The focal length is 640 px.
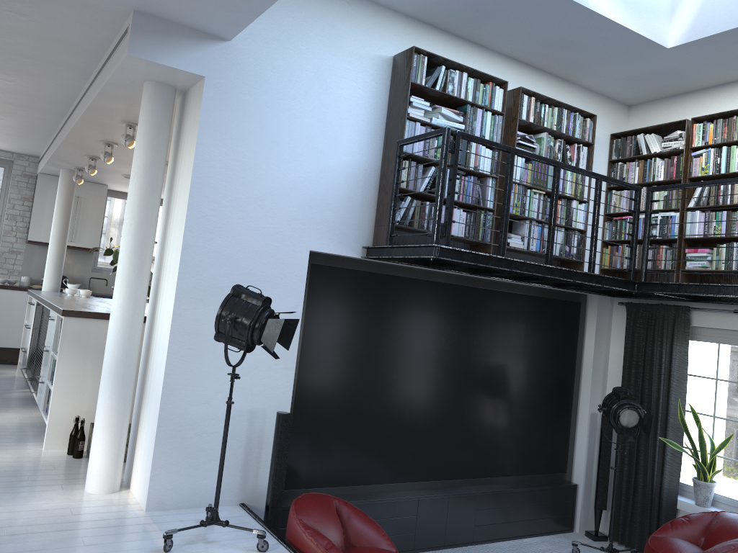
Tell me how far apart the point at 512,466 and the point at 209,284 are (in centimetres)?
354

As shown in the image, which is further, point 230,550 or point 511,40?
point 511,40

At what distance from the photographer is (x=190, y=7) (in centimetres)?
412

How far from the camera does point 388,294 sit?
17.8ft

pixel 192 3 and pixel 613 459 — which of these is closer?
pixel 192 3

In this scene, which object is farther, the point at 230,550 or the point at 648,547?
the point at 648,547

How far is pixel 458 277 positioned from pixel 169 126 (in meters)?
2.80

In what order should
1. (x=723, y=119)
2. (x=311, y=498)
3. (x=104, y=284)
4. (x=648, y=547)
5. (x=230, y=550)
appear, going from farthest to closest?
1. (x=104, y=284)
2. (x=723, y=119)
3. (x=648, y=547)
4. (x=311, y=498)
5. (x=230, y=550)

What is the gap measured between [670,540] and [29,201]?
393 inches

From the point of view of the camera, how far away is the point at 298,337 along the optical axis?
486 centimetres

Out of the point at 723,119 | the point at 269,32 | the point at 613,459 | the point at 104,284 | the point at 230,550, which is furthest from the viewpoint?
the point at 104,284

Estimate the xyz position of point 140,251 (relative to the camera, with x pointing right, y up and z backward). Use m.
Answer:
(-1.67, -0.01, -4.65)

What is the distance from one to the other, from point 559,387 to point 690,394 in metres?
1.20

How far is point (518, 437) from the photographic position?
20.4 feet

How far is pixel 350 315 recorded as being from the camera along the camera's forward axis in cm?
524

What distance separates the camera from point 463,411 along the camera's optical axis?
5854 mm

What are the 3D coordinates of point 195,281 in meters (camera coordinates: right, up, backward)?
(-1.21, -0.22, -4.45)

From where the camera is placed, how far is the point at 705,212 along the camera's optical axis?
5809 millimetres

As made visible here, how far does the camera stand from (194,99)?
4.67m

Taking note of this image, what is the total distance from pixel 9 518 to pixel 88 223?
23.7 feet

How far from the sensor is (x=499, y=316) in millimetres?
6104

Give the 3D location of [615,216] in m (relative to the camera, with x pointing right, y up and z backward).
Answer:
(2.62, 0.37, -6.77)

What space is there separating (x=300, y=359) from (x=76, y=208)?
6945 millimetres
